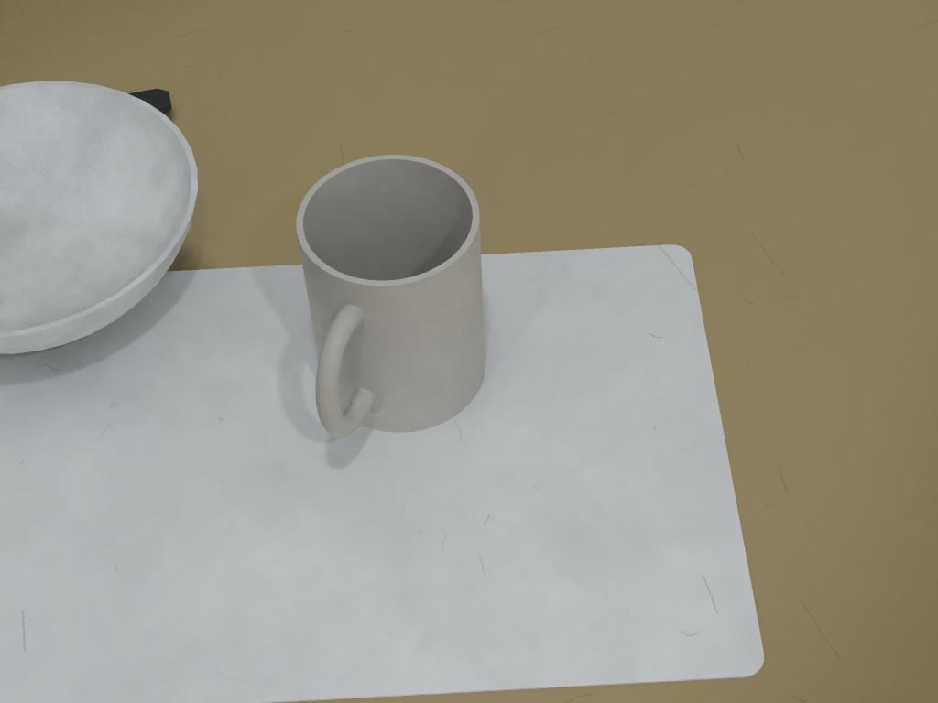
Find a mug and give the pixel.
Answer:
(399, 322)

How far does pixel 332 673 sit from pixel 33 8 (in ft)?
1.62

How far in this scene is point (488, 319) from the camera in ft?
2.53

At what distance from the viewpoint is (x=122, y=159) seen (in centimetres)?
81.8

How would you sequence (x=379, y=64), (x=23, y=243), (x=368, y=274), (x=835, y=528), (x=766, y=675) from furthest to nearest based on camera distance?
(x=379, y=64) → (x=23, y=243) → (x=368, y=274) → (x=835, y=528) → (x=766, y=675)

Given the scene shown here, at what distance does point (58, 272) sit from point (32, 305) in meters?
0.02

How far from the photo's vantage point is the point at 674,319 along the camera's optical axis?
76.6 centimetres

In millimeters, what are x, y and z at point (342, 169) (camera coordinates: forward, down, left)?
(694, -81, 56)

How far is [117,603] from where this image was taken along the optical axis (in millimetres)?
674

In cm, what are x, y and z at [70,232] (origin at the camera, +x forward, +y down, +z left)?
(81.3, -6.2, 20.8)

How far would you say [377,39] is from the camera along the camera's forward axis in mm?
912

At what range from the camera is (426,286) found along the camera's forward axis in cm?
65.5

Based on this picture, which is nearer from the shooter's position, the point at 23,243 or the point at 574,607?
the point at 574,607

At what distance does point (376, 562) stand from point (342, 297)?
0.12 meters

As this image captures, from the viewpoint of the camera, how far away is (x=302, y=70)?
0.90 metres

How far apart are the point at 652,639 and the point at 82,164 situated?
0.40 metres

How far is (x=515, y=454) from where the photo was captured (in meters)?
0.72

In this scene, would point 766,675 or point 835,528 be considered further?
point 835,528
